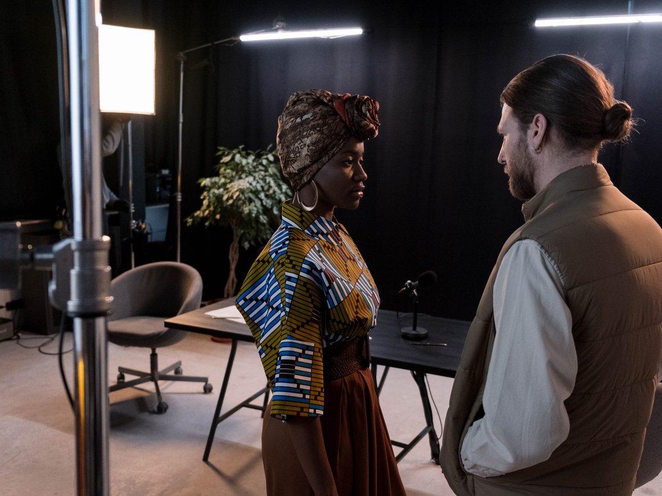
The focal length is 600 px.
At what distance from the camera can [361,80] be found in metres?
4.82

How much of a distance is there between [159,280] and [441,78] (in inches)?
100

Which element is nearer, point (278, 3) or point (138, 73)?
point (138, 73)

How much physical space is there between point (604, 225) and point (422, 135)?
3.71 m

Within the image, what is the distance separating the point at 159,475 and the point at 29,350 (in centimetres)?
225

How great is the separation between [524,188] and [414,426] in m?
2.47

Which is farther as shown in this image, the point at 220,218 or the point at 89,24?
the point at 220,218

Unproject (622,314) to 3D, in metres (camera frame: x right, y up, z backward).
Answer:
(0.51, -0.12, -1.04)

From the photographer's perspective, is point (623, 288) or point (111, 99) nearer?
point (623, 288)

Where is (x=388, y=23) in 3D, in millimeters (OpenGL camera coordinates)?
(446, 1757, -4665)

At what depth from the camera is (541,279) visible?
101 cm

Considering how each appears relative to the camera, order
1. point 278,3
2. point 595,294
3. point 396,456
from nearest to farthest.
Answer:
point 595,294
point 396,456
point 278,3

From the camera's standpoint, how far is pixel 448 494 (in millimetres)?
2736

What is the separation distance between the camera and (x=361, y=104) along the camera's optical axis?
1.42 m

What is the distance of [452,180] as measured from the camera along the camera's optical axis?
458 cm

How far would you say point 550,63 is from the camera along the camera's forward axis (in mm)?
1112

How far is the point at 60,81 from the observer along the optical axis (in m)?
0.63

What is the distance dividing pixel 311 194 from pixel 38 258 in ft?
2.94

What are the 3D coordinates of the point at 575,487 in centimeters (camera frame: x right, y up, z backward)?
(46, -45, -112)

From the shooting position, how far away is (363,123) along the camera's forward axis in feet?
4.65

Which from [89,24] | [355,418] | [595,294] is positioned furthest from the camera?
[355,418]

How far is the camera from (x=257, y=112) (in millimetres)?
5306

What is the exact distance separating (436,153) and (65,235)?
9.30ft
